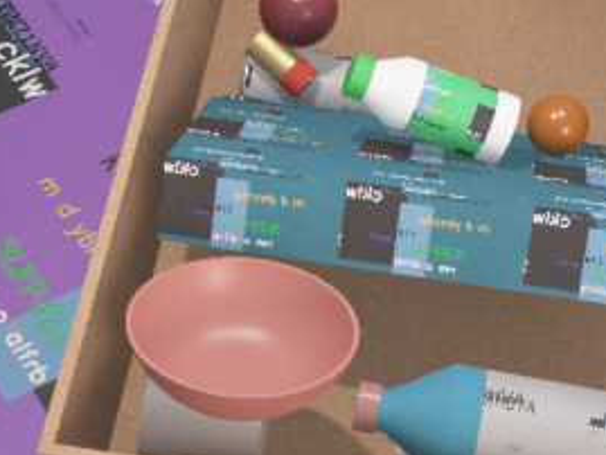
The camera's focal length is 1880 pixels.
Is the spot at column 170, row 338 nearer to the camera than the battery at column 282, row 64, or the other way round?
=> the spot at column 170, row 338
In this photo, does the ball at column 557, row 125 lie less than 9.1 feet from the point the shot was taken from? (yes/no)
=> yes
Is distance camera to the spot at column 312, row 406 smaller than 7.9 feet? (yes/no)
=> yes
